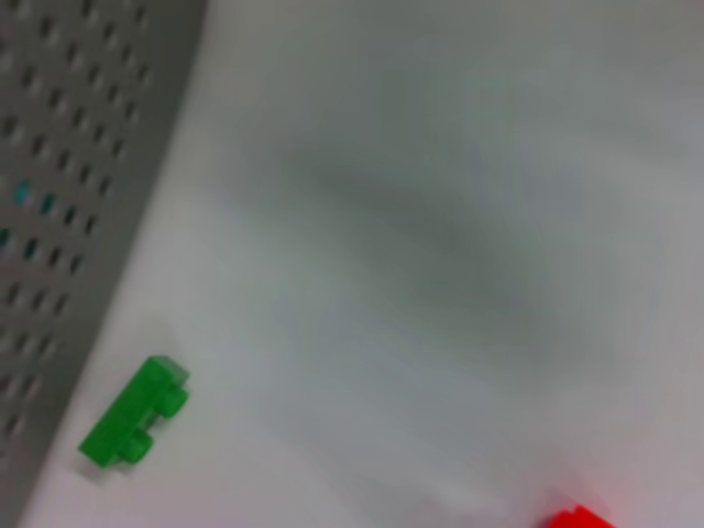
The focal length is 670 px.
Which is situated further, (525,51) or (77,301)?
(525,51)

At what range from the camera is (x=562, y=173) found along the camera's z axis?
0.661 feet

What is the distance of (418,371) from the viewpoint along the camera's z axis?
0.642ft

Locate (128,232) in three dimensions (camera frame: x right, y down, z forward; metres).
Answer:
(-0.061, -0.010, 0.190)

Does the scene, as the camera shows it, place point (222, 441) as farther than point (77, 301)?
Yes

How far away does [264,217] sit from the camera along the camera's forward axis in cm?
20.6

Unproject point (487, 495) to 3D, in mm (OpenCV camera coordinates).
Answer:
(40, 64, 190)

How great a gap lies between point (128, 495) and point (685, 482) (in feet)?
0.517

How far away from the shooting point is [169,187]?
0.209 m

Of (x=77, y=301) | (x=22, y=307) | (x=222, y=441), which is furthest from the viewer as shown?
(x=222, y=441)

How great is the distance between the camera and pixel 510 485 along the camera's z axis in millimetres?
190

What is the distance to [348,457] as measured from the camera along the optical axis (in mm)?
194

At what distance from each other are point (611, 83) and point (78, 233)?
158mm

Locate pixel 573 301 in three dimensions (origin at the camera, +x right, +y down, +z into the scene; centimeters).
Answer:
(6.7, 1.0, 19.6)

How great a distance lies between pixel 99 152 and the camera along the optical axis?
6.36 inches

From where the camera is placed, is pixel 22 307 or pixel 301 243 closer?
pixel 22 307

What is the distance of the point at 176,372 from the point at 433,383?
0.074 meters

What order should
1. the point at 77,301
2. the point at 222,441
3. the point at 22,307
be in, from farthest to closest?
the point at 222,441, the point at 77,301, the point at 22,307

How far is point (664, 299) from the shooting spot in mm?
194

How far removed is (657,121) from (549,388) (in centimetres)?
8.6

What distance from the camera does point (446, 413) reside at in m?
0.194

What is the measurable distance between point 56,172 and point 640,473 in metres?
0.169

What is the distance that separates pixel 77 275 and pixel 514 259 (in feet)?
0.396
